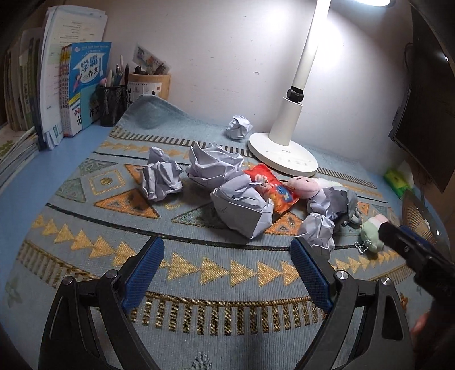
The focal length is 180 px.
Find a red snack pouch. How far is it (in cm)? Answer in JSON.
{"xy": [272, 188], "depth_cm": 20.8}
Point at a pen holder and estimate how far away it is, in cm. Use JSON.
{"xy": [113, 98], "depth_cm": 27.8}
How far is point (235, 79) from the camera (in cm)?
32.9
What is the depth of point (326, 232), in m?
0.153
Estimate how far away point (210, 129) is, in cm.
36.8
